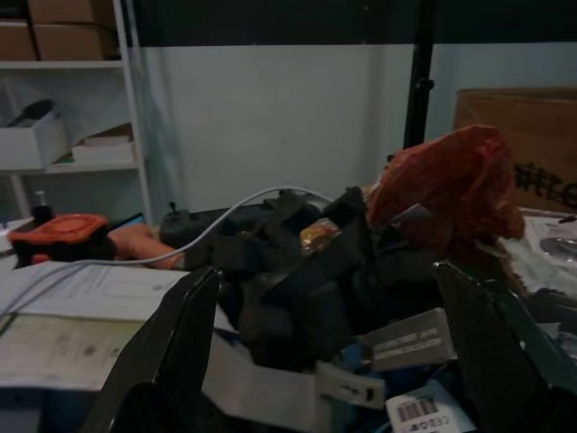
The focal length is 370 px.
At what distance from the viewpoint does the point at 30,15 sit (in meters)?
1.157

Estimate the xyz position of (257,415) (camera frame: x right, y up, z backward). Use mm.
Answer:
(-20, -102, -184)

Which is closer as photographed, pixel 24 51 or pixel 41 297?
pixel 41 297

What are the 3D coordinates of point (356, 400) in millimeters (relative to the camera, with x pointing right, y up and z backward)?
(26, -80, -155)

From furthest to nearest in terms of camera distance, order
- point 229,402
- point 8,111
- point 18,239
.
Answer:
point 8,111 > point 18,239 > point 229,402

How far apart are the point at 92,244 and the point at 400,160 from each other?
11.82 inches

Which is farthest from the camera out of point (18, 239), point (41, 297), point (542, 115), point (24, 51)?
point (24, 51)

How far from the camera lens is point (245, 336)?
0.656ft

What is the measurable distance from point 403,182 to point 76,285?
0.240 m

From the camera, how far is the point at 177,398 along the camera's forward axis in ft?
0.235

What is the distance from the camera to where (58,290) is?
25.3 centimetres

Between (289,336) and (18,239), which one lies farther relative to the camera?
(18,239)

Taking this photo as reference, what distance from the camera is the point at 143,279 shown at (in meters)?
0.272

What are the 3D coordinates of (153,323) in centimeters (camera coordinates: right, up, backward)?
(-3.0, -2.4, -7.8)

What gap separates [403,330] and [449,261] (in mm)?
107

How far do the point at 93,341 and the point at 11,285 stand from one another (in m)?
0.081

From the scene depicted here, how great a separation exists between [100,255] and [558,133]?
521mm

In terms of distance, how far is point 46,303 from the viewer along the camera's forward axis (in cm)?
24.1

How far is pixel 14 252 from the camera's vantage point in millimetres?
340

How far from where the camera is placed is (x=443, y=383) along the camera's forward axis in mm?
222

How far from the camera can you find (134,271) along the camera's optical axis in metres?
0.278

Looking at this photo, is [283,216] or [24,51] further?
[24,51]

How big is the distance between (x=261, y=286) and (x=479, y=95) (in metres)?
0.508
